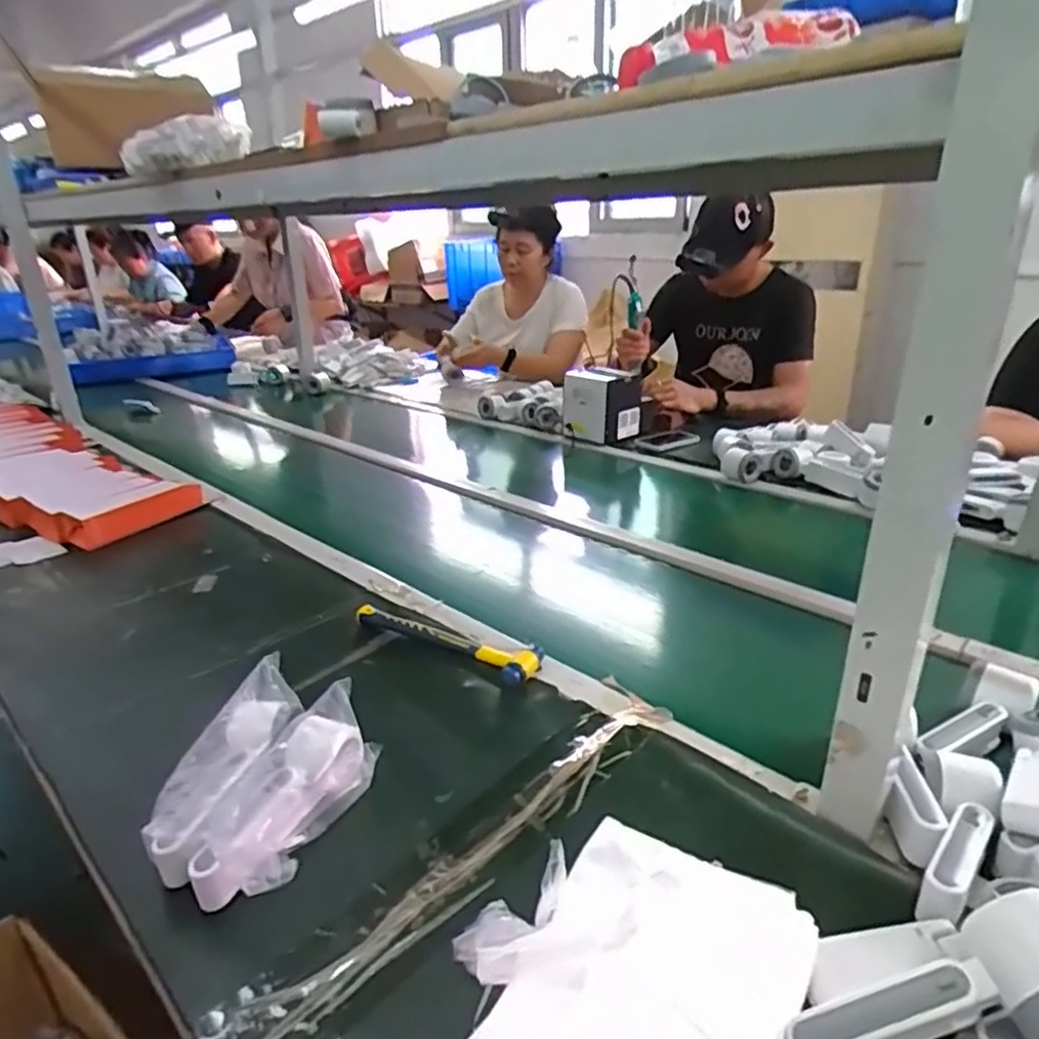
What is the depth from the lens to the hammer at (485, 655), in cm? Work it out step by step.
Edges: (358, 621), (540, 669)
Actual span across the line of sight ≈ 21.9 cm
Apparent span = √((540 − 358)² + (669 − 621)²) = 188 px
Focal length ≈ 680 px
Distance from the camera = focal length × actual span ÷ apparent span = 680 × 21.9 ÷ 188 = 79.2 cm
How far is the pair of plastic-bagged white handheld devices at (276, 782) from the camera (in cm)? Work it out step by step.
Edges: (342, 679), (172, 889)
Actual span across the line of sight ≈ 22.4 cm
Apparent span = √((342 − 172)² + (889 − 679)²) = 270 px
Distance from the camera = focal length × actual span ÷ apparent span = 680 × 22.4 ÷ 270 = 56.4 cm
